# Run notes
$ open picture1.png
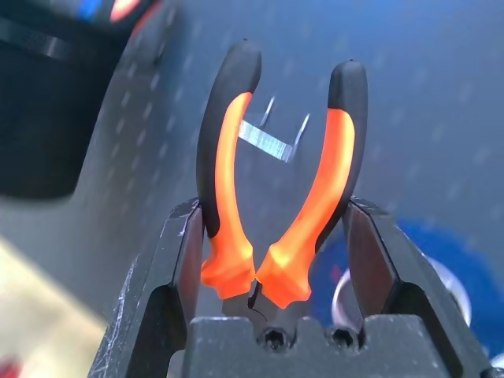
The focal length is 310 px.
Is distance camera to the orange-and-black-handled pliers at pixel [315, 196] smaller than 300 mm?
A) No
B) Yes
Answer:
B) Yes
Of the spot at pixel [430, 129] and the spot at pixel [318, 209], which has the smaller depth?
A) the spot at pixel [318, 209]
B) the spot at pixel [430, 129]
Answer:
A) the spot at pixel [318, 209]
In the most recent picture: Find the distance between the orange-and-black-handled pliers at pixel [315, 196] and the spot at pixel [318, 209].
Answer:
6 mm
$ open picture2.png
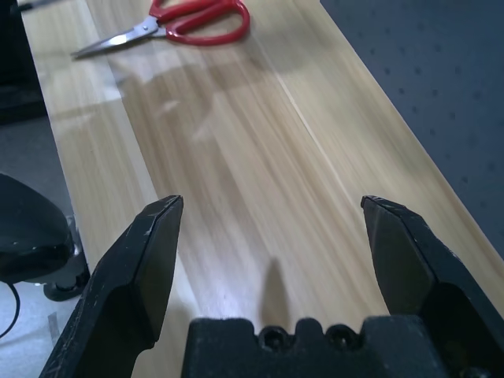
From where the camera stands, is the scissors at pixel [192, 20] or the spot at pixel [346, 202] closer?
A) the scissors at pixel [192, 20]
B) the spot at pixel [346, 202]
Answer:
B) the spot at pixel [346, 202]
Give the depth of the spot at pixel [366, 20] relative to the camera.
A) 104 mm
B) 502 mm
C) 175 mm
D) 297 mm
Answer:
D) 297 mm
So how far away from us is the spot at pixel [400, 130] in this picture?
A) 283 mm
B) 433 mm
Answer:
A) 283 mm
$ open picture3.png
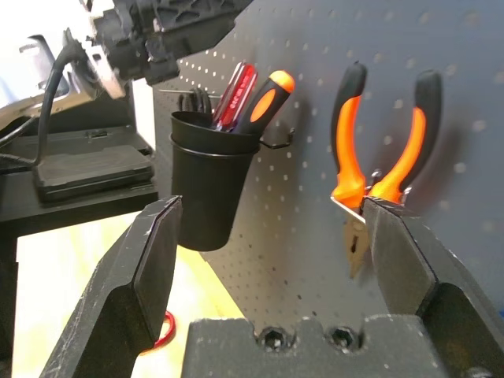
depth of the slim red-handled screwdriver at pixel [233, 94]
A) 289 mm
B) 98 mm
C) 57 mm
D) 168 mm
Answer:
A) 289 mm
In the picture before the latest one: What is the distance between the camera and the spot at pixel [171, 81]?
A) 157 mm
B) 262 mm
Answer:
B) 262 mm
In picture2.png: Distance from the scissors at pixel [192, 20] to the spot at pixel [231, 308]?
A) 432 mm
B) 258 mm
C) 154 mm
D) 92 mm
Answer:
B) 258 mm
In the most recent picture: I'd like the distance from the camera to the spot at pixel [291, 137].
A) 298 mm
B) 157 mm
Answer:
A) 298 mm
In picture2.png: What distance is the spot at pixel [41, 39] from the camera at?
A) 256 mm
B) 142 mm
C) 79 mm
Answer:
A) 256 mm
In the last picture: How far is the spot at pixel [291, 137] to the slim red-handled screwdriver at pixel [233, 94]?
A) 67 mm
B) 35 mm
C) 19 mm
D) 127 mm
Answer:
A) 67 mm
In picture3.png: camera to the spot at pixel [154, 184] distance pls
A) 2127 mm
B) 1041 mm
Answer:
B) 1041 mm
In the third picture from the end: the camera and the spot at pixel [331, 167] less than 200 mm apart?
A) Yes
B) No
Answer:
A) Yes
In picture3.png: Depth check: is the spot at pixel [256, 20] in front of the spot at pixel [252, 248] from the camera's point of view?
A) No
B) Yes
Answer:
B) Yes
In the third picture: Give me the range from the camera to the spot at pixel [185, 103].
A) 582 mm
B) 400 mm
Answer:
B) 400 mm
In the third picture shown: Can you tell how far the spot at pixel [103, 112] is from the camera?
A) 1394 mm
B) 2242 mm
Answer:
A) 1394 mm
